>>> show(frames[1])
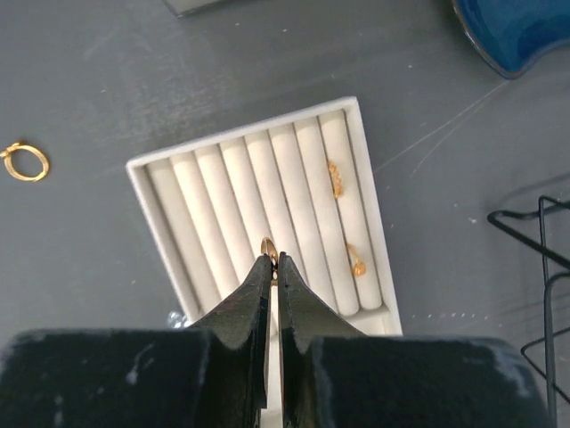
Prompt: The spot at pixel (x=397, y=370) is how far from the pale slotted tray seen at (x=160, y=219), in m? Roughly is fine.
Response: 0.20 m.

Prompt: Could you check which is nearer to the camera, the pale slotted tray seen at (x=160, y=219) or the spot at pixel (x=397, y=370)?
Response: The spot at pixel (x=397, y=370).

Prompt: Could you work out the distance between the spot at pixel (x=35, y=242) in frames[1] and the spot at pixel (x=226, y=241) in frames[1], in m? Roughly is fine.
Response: 0.13 m.

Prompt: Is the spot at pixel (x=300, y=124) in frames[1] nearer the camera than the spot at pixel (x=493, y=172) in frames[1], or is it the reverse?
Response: The spot at pixel (x=300, y=124) in frames[1].

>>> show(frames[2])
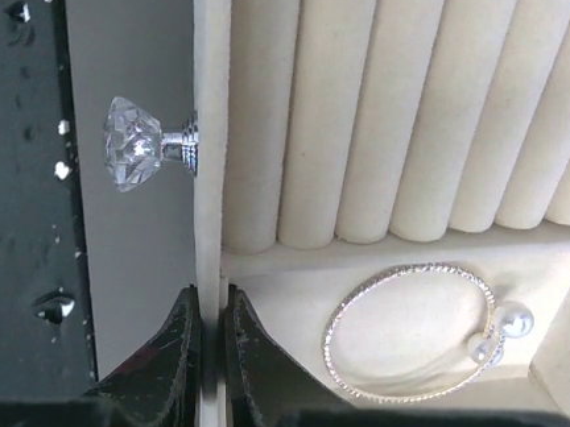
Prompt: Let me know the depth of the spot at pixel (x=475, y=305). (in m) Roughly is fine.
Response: 0.18 m.

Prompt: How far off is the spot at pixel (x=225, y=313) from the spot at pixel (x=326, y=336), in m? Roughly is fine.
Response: 0.06 m.

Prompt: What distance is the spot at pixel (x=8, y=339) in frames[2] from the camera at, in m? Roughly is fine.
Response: 0.22 m.

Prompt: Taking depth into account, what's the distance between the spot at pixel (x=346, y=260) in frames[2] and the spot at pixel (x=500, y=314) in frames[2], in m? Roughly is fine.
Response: 0.08 m.

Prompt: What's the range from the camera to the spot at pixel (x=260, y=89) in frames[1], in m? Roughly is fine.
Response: 0.21 m.

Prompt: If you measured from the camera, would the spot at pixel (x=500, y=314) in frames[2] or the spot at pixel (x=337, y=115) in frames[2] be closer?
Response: The spot at pixel (x=337, y=115) in frames[2].

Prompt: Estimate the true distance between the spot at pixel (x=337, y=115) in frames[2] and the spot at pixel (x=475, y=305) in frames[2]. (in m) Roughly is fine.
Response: 0.10 m.

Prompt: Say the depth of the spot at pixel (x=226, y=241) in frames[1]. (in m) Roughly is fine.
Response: 0.22 m.

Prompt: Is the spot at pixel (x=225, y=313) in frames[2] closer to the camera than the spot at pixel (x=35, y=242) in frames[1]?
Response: Yep.

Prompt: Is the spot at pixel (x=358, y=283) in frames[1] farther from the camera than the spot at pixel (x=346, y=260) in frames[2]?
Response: Yep.

